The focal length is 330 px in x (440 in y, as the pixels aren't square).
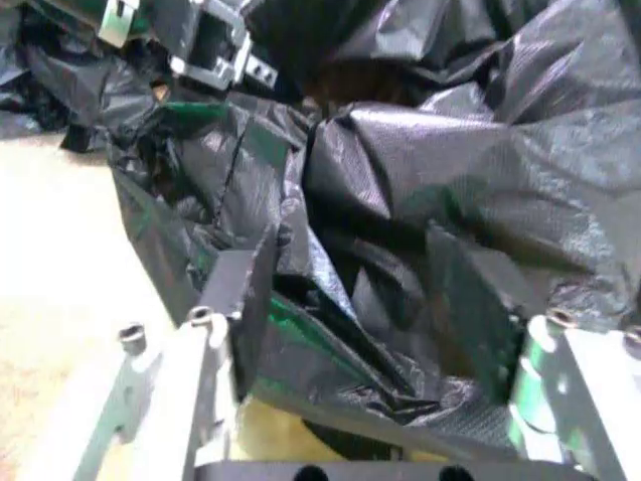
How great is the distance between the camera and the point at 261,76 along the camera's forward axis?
0.214m

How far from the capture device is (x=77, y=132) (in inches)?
21.10

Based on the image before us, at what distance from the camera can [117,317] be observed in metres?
0.460

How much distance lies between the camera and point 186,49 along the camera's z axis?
0.607 ft

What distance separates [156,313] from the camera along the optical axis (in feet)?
1.546

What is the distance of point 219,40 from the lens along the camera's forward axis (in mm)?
196

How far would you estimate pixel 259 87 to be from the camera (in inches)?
8.55
